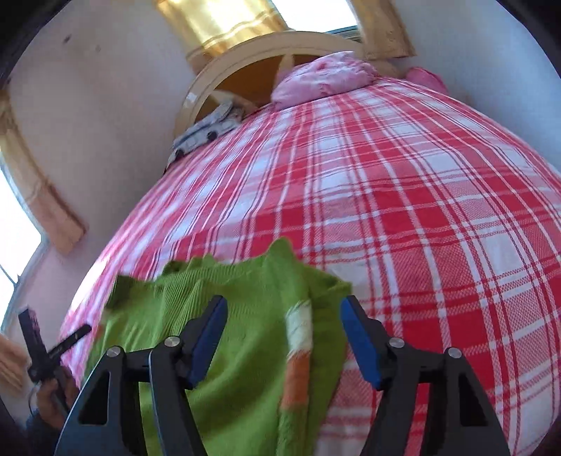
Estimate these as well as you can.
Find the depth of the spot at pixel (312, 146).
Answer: About 0.43 m
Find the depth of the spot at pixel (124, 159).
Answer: About 1.58 m
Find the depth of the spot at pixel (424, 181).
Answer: About 0.22 m
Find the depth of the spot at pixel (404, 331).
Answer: About 0.14 m
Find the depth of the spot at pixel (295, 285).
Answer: About 0.19 m
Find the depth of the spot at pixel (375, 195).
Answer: About 0.25 m
